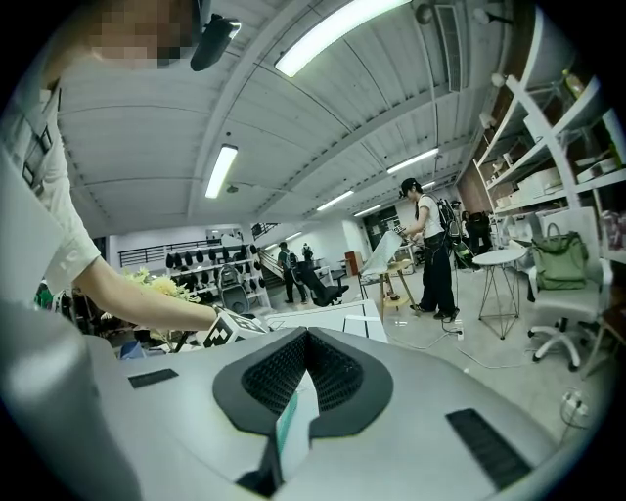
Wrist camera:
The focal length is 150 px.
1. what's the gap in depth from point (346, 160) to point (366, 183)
Estimated 1.02 m.
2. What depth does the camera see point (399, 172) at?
Approximately 3.45 m.
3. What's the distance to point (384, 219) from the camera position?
Around 4.58 m.
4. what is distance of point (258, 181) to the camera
2.74 m from the camera.
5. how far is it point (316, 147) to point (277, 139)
0.72 m or so.
